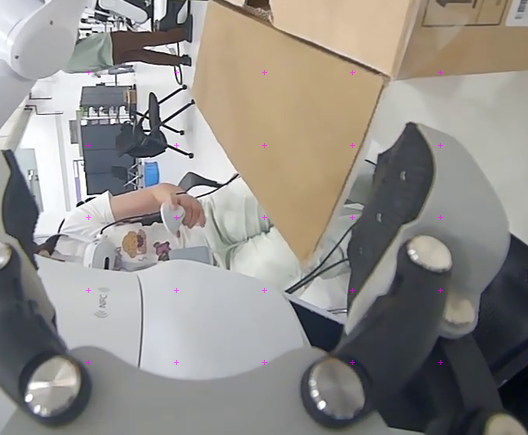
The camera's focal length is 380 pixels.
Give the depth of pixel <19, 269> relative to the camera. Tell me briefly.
Around 76 mm.
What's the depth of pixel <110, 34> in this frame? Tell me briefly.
About 2773 mm from the camera.
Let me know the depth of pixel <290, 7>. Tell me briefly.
Approximately 225 mm.
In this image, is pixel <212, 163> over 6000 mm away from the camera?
nope
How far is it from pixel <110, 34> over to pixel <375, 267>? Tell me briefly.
approx 3356 mm
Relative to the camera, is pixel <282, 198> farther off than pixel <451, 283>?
yep
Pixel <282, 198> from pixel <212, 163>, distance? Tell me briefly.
About 2914 mm, straight-line.
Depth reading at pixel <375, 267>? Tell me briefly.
Approximately 90 mm.
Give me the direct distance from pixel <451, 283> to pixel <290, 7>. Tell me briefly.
Looks like 203 mm.
